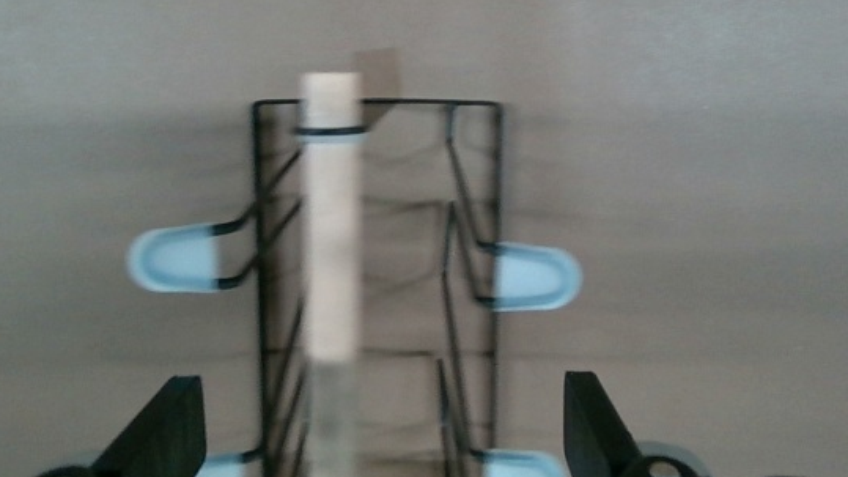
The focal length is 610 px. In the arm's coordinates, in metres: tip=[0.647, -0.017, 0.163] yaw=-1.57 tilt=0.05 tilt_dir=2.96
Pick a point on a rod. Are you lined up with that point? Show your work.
Rod: at (334, 292)
Where the gripper would land: (408, 229)
Gap right in the image: about -0.015 m
Gap up in the image: about 0.023 m (as if seen from straight overhead; perspective puts the point's pixel below the landing spot)
Image right, in the arm's axes = (cos(yaw), sin(yaw)) = (cos(-1.57), sin(-1.57)) = (0.001, -1.000)
Image up, in the arm's axes = (-sin(yaw), cos(yaw)) = (1.000, 0.001)
Move = gap right * image right + gap up * image up = -0.015 * (0.001, -1.000) + 0.023 * (1.000, 0.001) = (0.023, 0.015) m
New position = tip + move = (0.647, -0.017) + (0.023, 0.015) = (0.670, -0.002) m
Distance to move = sqrt(0.023^2 + 0.015^2) = 0.027 m
Lined up (within 0.02 m)? 0.027 >= 0.02, so no
